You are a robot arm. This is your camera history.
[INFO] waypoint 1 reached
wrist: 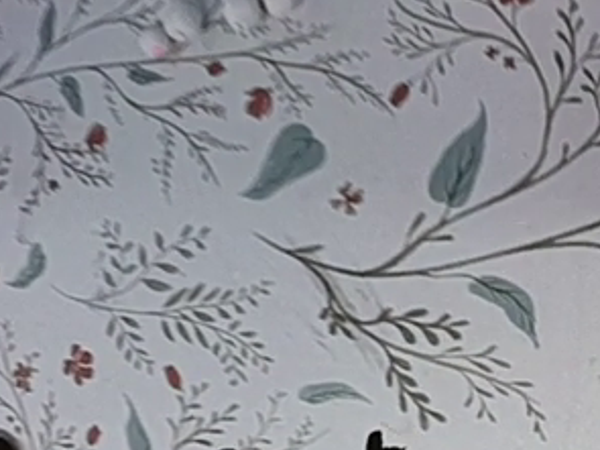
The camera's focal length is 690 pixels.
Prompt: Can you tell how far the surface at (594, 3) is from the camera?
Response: 19.3 cm

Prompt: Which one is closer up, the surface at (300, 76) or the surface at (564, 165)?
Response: The surface at (564, 165)

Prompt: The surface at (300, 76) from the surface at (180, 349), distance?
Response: 10.7 cm

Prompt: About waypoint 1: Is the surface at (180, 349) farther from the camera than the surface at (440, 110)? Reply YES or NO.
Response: YES

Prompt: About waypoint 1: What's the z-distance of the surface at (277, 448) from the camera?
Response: 22.9 cm

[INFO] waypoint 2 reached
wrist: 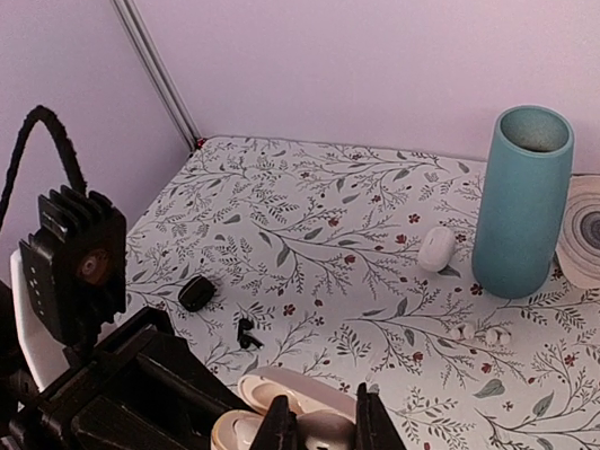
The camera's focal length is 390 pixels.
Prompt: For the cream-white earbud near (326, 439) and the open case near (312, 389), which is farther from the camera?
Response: The open case

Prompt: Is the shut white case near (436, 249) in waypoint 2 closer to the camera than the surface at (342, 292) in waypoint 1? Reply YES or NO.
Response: NO

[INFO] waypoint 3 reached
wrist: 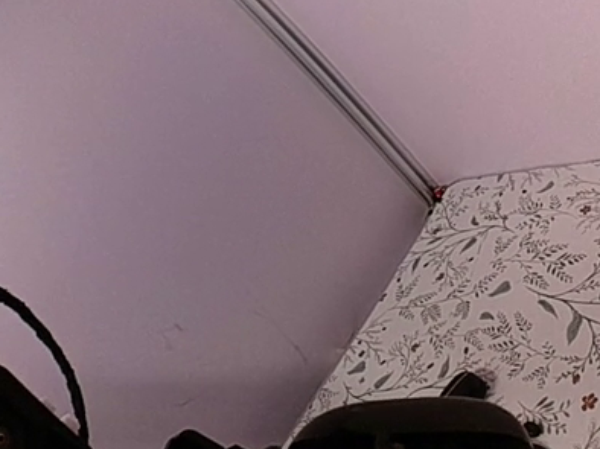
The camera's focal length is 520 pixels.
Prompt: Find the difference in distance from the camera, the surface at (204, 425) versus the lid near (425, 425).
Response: 60.5 cm

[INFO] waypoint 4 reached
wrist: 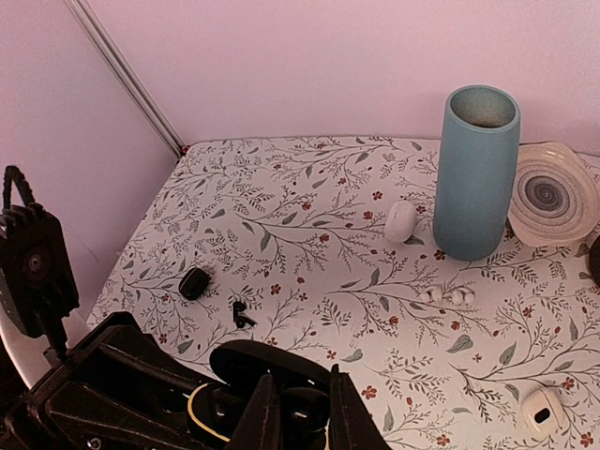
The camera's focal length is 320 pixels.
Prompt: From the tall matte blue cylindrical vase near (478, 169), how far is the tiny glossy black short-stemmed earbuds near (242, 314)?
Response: 35.9 cm

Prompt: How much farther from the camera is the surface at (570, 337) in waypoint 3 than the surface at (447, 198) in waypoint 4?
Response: 14.7 cm

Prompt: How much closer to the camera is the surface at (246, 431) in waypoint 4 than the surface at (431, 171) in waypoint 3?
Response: 80.8 cm

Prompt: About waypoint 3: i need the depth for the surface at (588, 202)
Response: 56.6 cm

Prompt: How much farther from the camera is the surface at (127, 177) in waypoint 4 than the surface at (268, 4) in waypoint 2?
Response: 16.3 cm

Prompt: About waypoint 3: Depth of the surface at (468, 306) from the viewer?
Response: 61.8 cm

